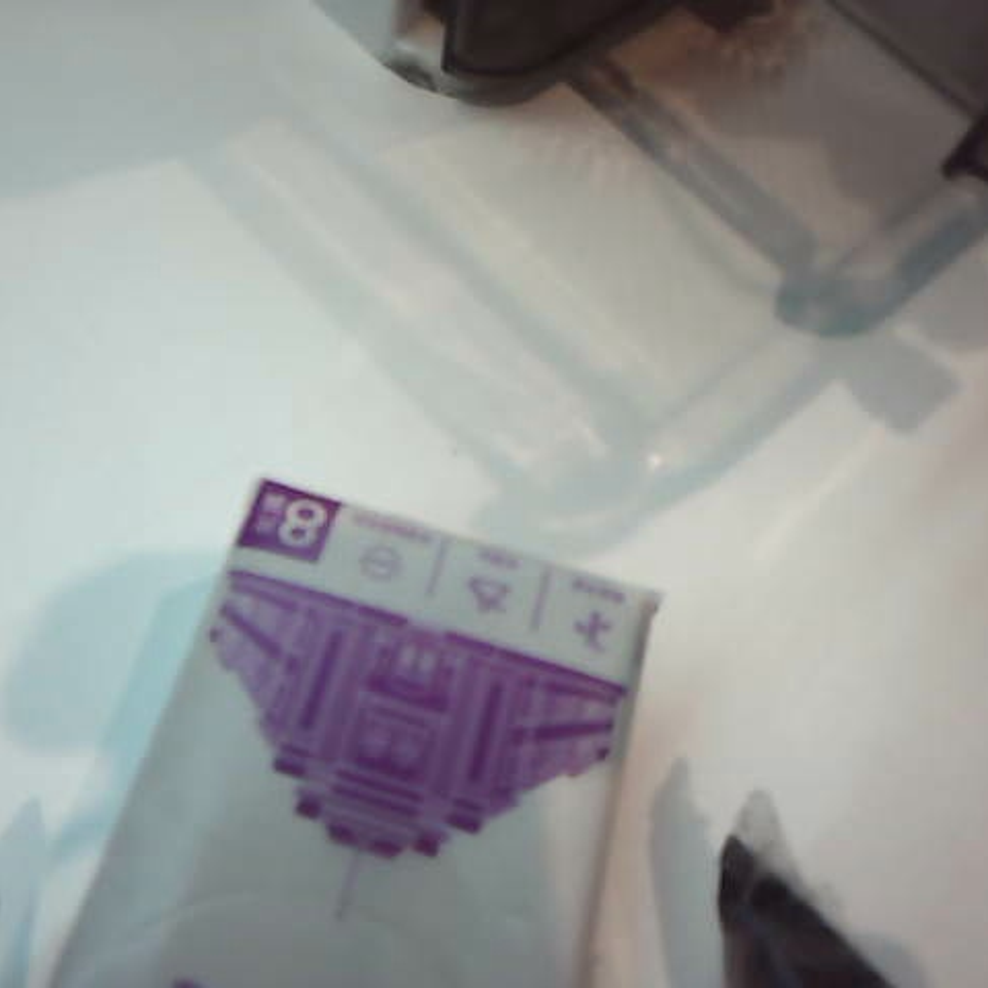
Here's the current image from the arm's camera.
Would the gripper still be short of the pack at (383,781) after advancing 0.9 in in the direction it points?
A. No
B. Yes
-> A
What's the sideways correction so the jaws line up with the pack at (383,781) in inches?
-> Right: 0.1 in
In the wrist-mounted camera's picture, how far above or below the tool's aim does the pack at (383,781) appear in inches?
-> Up: 0.1 in
